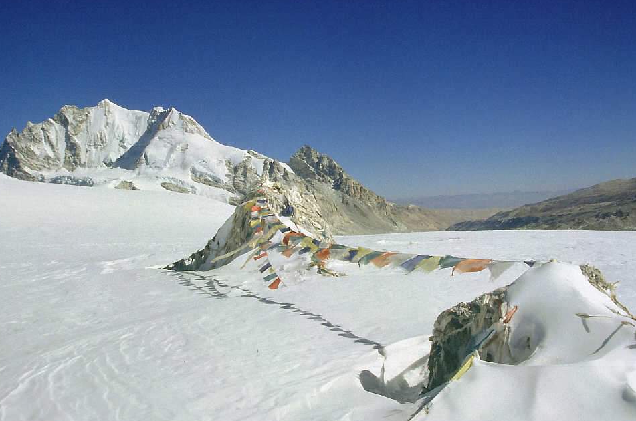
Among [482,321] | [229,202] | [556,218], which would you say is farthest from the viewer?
[229,202]

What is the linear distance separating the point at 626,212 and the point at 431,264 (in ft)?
146

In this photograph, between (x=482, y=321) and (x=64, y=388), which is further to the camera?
(x=64, y=388)

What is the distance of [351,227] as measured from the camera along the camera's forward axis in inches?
3127

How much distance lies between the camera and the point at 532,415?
56.0 inches

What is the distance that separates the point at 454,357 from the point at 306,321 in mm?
1738

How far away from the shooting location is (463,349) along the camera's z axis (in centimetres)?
214

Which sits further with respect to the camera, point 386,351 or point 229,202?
point 229,202

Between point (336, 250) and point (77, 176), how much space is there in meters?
86.0

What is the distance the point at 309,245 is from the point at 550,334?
412 centimetres

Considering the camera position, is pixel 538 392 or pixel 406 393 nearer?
pixel 538 392

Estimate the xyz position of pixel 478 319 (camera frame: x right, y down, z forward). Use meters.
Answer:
(0.78, 0.53, 2.17)

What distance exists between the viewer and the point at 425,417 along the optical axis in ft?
5.19

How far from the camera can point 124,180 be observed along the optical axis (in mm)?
73963

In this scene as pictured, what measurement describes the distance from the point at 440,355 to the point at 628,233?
955 cm

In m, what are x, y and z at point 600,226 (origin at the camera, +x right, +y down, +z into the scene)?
(23.95, 1.35, 38.20)

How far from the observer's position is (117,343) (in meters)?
3.27

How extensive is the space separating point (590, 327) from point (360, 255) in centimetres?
319

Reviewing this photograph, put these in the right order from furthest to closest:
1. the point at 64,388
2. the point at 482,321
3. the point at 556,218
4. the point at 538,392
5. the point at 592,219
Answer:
the point at 556,218 > the point at 592,219 > the point at 64,388 > the point at 482,321 > the point at 538,392

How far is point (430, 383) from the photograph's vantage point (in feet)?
7.30

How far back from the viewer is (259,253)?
605 centimetres

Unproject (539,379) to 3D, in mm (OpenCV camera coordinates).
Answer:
(753, 578, 1526)

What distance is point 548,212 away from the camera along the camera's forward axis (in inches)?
2602
